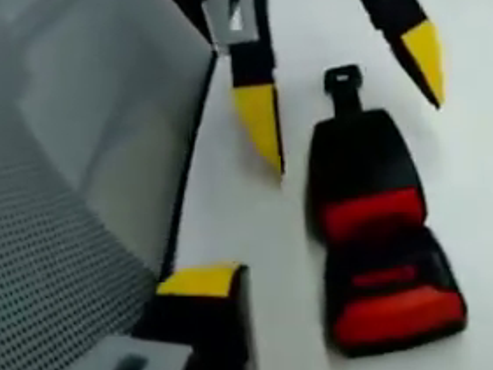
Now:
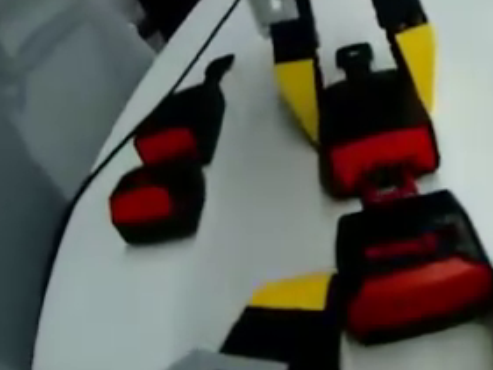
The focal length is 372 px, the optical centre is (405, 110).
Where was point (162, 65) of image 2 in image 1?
hidden
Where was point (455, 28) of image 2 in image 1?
out of view
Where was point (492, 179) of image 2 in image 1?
out of view
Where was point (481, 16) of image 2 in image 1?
out of view
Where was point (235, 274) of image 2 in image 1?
out of view
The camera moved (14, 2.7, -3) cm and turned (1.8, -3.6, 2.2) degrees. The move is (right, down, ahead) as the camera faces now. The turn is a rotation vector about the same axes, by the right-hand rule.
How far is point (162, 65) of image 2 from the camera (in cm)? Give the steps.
Match in image 1: hidden, so can't triangulate
Depth by eye ≈ 35.1 cm
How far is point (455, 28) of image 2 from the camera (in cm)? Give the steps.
Match in image 1: out of view, so can't triangulate
Depth by eye ≈ 29.8 cm
